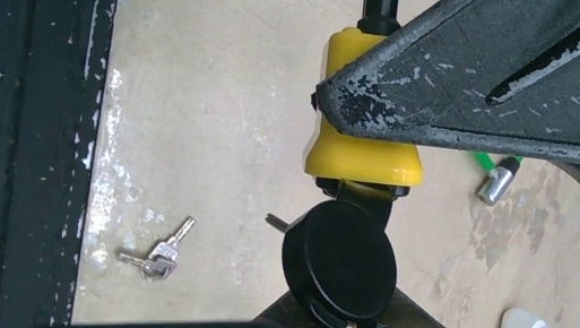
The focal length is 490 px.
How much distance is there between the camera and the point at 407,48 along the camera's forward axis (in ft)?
0.330

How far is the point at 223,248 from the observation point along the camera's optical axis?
38.6 centimetres

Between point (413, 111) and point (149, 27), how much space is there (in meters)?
0.260

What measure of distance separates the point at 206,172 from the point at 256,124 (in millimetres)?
50

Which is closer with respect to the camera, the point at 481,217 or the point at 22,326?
the point at 22,326

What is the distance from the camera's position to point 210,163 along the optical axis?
1.197 feet

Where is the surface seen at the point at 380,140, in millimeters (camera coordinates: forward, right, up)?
(105, 20, 5)

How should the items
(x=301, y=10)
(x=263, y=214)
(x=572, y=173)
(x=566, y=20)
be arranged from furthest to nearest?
(x=263, y=214), (x=301, y=10), (x=572, y=173), (x=566, y=20)

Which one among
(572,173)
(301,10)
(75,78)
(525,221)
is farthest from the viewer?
(525,221)

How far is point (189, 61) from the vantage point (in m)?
0.340

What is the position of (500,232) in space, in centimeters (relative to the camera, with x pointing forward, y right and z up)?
(54.8, 24.6, -8.0)

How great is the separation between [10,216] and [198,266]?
126 millimetres

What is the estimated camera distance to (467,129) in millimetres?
102

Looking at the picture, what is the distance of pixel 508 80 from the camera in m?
0.100

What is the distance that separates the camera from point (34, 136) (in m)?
0.306

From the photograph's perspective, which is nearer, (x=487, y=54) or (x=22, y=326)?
(x=487, y=54)

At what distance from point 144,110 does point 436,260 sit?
1.093 feet

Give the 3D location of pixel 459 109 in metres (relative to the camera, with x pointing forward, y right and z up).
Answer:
(0.102, 0.036, 0.012)

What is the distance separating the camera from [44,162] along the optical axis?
0.312m

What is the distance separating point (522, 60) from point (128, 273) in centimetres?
31.7

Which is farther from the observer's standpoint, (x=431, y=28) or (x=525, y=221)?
(x=525, y=221)

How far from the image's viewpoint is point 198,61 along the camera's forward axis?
343 mm

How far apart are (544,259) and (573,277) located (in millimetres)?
97
